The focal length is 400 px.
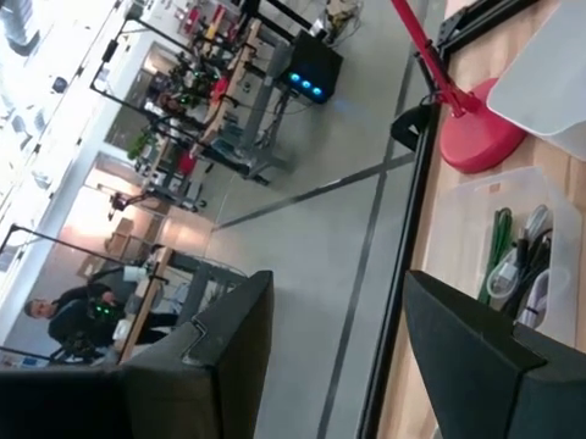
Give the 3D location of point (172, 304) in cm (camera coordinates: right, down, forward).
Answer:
(-91.4, 64.8, 305.1)

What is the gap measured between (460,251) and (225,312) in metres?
0.52

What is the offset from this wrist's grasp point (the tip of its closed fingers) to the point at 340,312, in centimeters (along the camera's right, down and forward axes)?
(26.5, 53.3, 221.8)

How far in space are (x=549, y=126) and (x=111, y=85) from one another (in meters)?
4.15

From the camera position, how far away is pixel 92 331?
2732 millimetres

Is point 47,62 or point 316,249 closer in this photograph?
point 316,249

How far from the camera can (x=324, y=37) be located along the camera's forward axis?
4069 millimetres

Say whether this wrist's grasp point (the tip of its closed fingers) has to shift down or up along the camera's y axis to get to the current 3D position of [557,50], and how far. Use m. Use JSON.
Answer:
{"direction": "up", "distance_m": 0.227}

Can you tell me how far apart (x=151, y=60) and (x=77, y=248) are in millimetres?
1986

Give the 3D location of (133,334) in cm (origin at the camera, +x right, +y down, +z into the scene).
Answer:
(-99.1, 72.0, 249.5)

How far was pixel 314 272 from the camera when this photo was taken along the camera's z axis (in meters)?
2.77

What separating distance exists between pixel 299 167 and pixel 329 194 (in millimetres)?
817

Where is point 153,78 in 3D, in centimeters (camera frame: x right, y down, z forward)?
(-137.4, -139.1, 396.0)

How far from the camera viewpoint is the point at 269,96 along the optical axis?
3875 mm

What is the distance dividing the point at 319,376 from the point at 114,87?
10.864ft

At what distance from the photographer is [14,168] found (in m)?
3.85

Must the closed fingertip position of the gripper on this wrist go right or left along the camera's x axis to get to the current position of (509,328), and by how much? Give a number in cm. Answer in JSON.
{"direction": "right", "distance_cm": 2.4}

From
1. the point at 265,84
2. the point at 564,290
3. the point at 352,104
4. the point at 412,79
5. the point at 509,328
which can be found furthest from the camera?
the point at 265,84

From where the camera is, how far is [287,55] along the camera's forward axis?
360.0 centimetres

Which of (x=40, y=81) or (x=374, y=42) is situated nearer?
(x=374, y=42)

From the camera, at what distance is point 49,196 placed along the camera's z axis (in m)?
3.93

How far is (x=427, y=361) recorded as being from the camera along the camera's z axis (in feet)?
0.28

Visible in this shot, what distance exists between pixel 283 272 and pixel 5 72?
10.776ft

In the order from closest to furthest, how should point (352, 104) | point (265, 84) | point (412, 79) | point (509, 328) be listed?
1. point (509, 328)
2. point (412, 79)
3. point (352, 104)
4. point (265, 84)

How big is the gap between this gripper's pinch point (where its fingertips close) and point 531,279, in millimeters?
394

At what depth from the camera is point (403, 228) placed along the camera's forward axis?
0.65 m

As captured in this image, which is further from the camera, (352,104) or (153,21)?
(153,21)
